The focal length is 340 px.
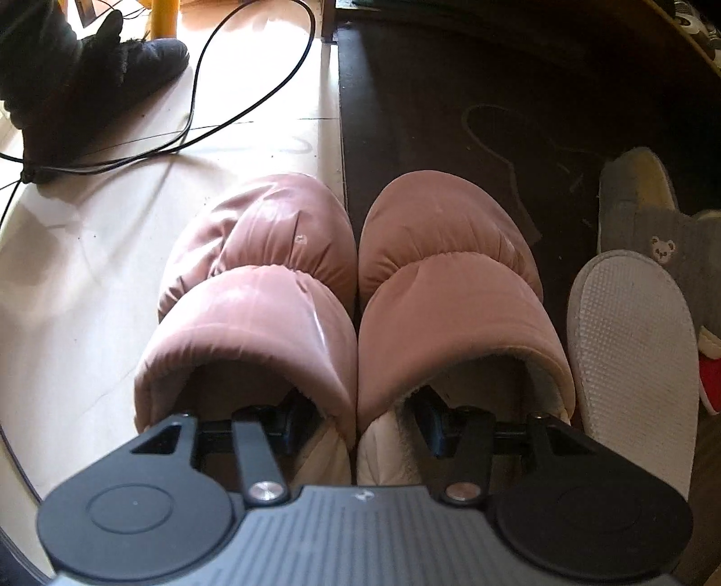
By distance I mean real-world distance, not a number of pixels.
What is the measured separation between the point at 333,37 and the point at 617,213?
16.05 inches

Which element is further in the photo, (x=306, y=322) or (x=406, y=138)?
(x=406, y=138)

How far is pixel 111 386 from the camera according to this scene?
171 millimetres

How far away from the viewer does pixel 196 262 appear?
0.15m

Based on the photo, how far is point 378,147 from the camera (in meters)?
0.26

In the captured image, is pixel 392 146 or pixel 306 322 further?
pixel 392 146

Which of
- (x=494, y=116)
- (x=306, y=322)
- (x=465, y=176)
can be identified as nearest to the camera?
(x=306, y=322)

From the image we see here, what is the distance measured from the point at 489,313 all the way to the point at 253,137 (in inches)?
10.03

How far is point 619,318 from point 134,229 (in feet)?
1.14

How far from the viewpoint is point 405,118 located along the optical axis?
11.02 inches

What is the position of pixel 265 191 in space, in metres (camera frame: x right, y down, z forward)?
(-0.054, -0.066, 0.168)

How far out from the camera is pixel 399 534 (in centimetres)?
4.5

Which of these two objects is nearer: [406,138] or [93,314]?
[93,314]

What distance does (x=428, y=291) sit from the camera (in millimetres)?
121

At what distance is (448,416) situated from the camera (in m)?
0.09

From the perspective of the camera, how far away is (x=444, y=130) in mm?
280

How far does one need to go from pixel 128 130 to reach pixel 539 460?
16.32 inches

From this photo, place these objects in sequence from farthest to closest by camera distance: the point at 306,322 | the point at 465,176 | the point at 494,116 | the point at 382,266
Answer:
1. the point at 494,116
2. the point at 465,176
3. the point at 382,266
4. the point at 306,322

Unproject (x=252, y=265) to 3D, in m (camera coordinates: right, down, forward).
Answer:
(-0.049, -0.021, 0.140)

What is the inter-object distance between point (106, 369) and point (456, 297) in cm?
21.8

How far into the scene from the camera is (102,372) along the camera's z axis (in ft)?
0.57

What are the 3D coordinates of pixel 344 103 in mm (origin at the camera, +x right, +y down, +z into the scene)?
(-20, -205, 281)
